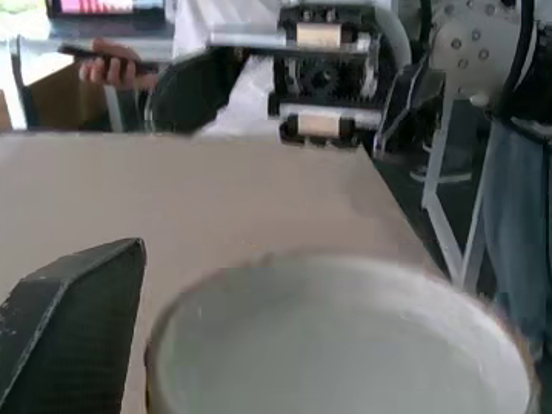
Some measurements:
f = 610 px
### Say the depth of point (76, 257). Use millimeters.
Its depth is about 87 millimeters.

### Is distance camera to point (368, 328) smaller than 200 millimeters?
Yes.

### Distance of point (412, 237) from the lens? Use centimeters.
Roughly 48.1 centimeters from the viewpoint.

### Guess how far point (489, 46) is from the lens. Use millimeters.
Approximately 321 millimeters.

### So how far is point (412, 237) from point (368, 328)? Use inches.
That's roughly 15.9 inches.

